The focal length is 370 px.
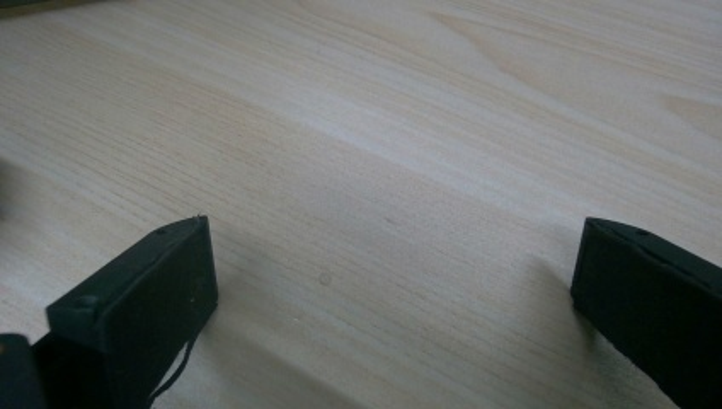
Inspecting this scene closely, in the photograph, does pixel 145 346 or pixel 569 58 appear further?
pixel 569 58

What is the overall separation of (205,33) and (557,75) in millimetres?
133

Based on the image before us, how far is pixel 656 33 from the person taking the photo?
0.462 feet

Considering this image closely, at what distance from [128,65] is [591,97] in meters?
0.166

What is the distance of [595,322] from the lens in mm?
88

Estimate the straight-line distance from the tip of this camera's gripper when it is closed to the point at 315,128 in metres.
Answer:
0.040

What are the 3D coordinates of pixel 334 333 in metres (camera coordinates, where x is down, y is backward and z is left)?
(0.033, -0.094, 0.007)

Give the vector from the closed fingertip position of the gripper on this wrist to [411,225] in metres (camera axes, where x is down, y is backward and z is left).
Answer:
(0.000, 0.006, -0.006)

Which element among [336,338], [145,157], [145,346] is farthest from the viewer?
[145,157]

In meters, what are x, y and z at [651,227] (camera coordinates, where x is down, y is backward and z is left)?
(0.007, -0.106, -0.084)

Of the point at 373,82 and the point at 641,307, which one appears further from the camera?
the point at 373,82

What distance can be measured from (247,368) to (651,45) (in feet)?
0.579

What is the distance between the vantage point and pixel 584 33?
0.463 ft

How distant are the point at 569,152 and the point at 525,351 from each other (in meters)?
0.064

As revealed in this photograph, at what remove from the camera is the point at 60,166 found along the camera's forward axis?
11.7cm

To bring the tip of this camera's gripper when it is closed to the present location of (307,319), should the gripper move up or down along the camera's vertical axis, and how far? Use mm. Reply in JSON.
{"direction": "down", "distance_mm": 23}

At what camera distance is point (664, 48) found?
0.137 metres

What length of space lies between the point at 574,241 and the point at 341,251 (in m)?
0.066

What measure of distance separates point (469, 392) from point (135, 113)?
0.438 feet

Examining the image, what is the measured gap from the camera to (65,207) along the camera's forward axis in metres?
0.110

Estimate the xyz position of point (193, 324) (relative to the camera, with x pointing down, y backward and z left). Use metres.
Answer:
(0.025, -0.076, 0.035)

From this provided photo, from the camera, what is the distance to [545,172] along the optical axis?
4.50 inches

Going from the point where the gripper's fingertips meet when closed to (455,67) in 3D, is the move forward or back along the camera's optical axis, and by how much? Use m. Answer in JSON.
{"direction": "forward", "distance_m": 0.021}

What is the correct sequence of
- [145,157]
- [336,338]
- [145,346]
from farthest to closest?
[145,157] → [336,338] → [145,346]

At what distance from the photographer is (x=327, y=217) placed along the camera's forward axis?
0.355ft

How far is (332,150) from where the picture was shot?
118 millimetres

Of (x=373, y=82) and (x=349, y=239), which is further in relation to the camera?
(x=373, y=82)
